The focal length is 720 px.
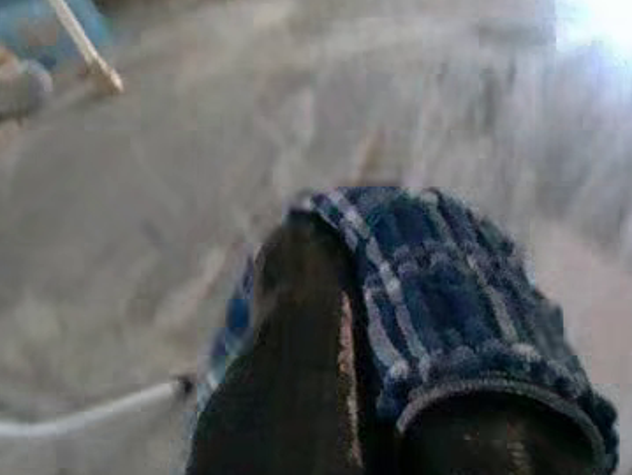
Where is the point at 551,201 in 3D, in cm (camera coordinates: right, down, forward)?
(38.7, -6.0, 116.3)

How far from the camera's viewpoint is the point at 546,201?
45.88 inches

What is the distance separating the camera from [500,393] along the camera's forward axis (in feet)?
0.203

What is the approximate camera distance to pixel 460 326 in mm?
66

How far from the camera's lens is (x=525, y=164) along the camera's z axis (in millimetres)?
1237

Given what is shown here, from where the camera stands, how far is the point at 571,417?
64 mm

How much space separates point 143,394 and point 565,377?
3.222 ft

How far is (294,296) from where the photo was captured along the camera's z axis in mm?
72

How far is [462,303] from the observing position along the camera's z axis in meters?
0.069

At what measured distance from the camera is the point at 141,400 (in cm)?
98.5

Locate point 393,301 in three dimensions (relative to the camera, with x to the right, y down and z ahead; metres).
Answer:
(0.008, 0.006, 0.070)

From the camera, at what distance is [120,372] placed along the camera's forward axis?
109.5 cm

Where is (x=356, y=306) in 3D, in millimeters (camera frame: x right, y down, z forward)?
(4, 7, 72)
